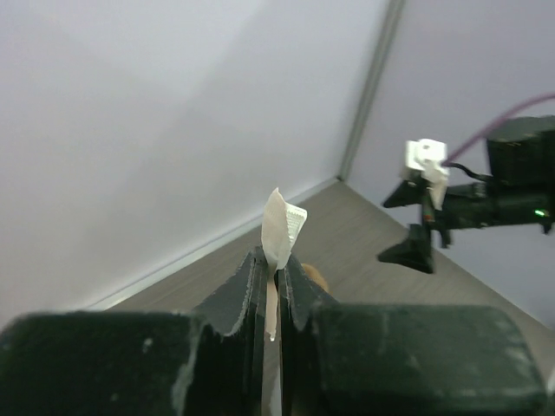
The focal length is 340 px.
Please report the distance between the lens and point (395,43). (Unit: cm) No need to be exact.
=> 86 centimetres
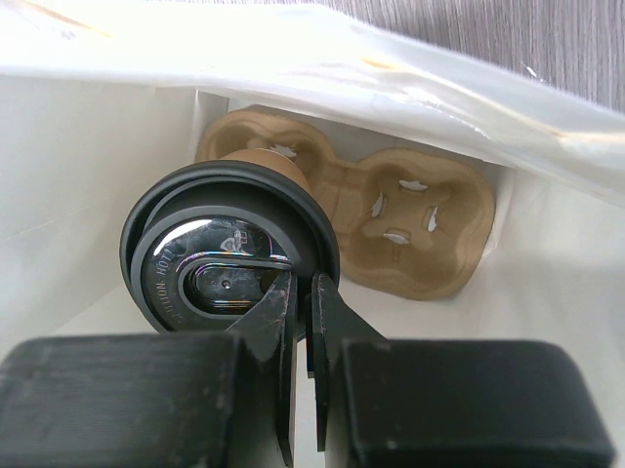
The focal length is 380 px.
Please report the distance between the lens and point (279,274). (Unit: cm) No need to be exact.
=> 14 centimetres
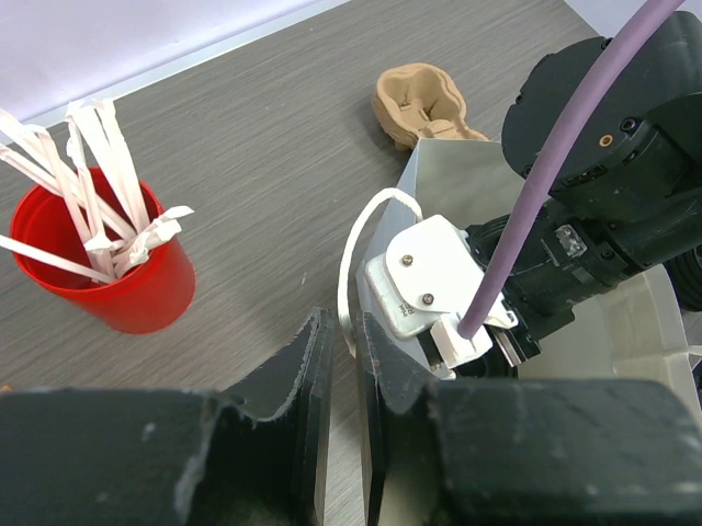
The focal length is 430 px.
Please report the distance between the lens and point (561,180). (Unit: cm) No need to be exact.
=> 16 centimetres
